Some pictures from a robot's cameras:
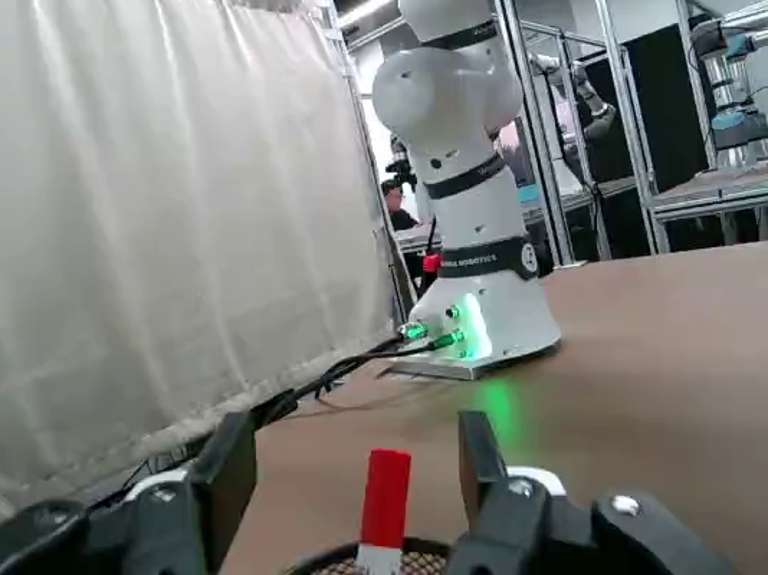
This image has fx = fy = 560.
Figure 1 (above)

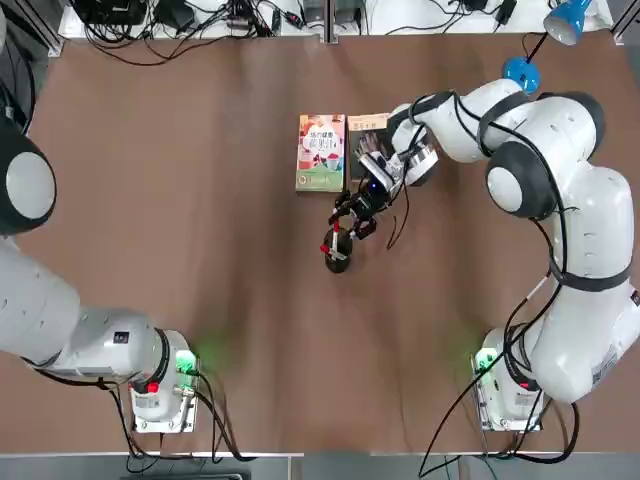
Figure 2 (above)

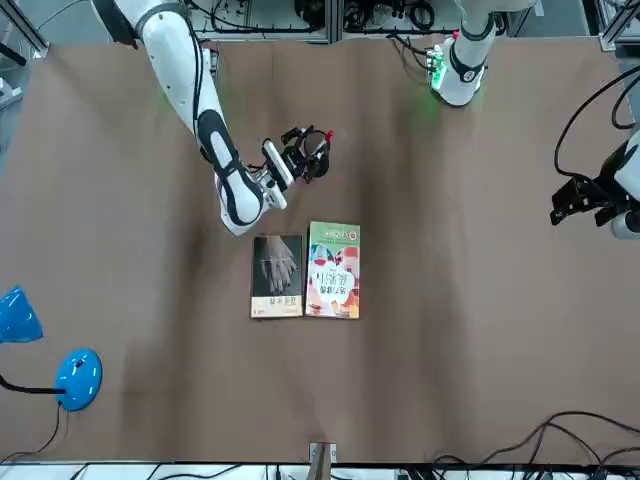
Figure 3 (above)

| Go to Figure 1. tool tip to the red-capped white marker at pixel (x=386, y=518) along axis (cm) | 1.5 |
